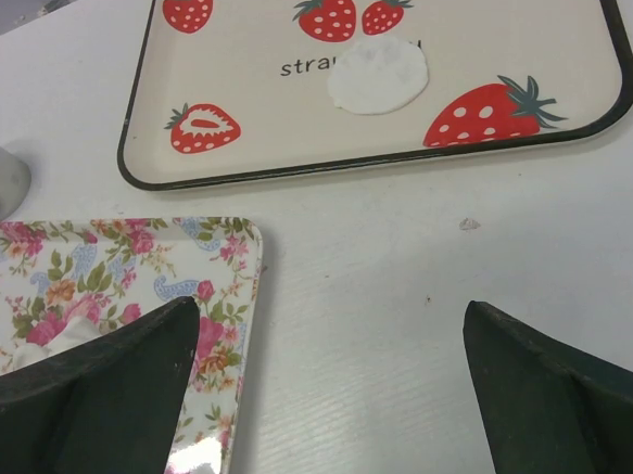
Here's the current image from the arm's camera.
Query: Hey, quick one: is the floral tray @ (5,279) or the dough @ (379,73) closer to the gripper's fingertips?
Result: dough
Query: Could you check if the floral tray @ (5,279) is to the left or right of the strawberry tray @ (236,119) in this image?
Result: left
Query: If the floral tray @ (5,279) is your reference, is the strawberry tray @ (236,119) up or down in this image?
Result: up
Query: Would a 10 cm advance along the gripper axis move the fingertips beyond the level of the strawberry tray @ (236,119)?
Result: no
